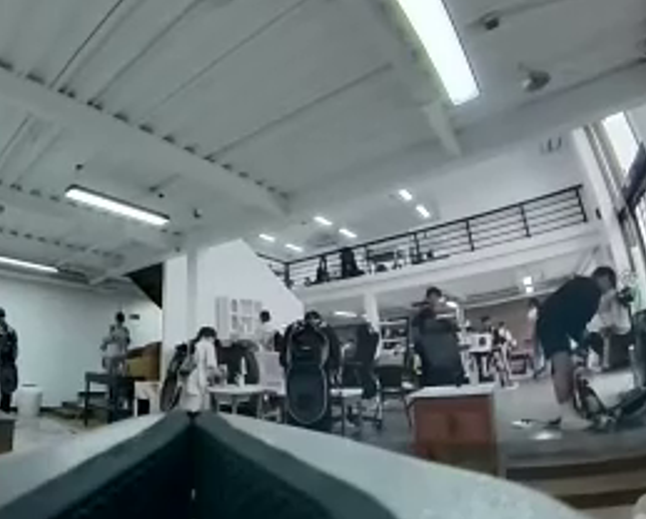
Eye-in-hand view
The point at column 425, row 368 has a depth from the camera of 168.4 inches.
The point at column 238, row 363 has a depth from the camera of 172.9 inches.
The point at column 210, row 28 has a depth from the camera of 73.2 inches.
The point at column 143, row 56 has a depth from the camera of 75.7 inches.
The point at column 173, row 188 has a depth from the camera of 145.8 inches.
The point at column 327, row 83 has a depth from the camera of 99.8 inches.
